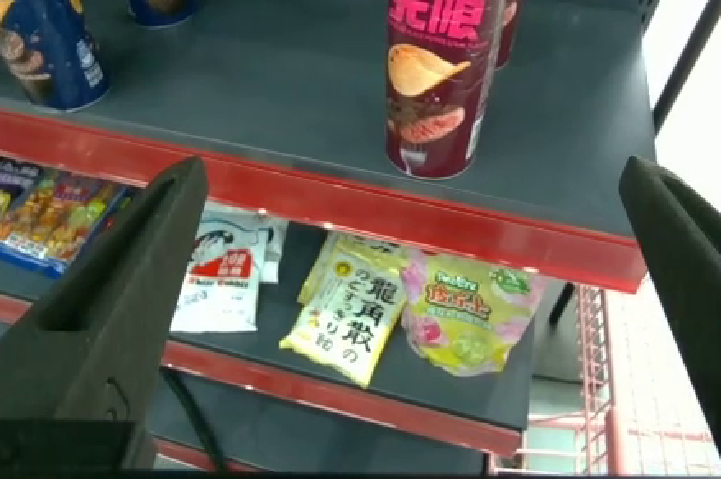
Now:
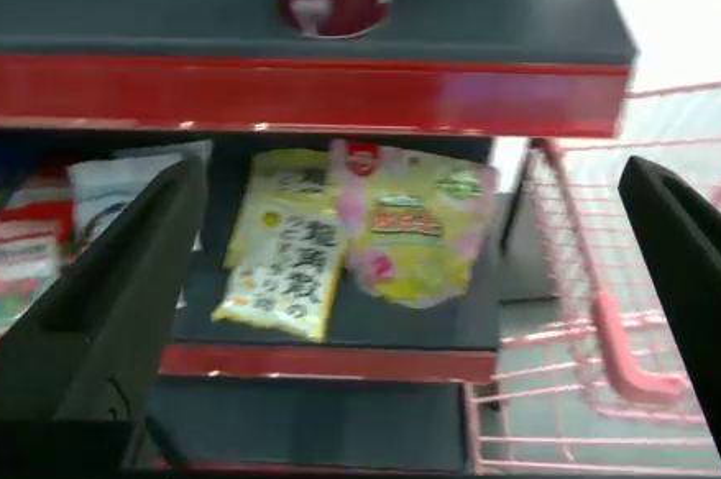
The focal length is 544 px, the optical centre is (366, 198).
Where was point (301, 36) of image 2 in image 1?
[399, 172]
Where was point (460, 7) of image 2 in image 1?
[526, 166]
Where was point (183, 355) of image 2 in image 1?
[248, 371]
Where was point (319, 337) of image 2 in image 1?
[366, 382]
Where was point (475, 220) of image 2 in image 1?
[520, 313]
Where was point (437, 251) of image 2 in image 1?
[482, 331]
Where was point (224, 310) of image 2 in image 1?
[290, 341]
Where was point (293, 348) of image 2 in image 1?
[341, 387]
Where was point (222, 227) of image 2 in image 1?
[300, 265]
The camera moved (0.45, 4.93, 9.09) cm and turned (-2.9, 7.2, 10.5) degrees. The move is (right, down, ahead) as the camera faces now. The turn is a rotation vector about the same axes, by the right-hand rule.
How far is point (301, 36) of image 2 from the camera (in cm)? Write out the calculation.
Same point in image 1: (399, 172)
Lens distortion: small
Without the rotation = (399, 172) rotated by (2.9, -7.2, -10.5) degrees = (323, 145)
Shift in y = 145 - 36 = 109 px
Pixels from centre = 145 - 198 = -53 px
Depth = (focal length * move down - pixels from centre * move ahead) / shift = (544 * 4.93 - (-53) * 9.09) / 109 = (2681.92 - (-481.77)) / 109 = 3163.69 / 109 = 29.0 cm
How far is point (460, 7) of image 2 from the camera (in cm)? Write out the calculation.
Same point in image 1: (526, 166)
Lens distortion: small
Without the rotation = (526, 166) rotated by (2.9, -7.2, -10.5) degrees = (444, 118)
Shift in y = 118 - 7 = 111 px
Pixels from centre = 118 - 198 = -80 px
Depth = (focal length * move down - pixels from centre * move ahead) / shift = (544 * 4.93 - (-80) * 9.09) / 111 = (2681.92 - (-727.2)) / 111 = 3409.12 / 111 = 30.7 cm
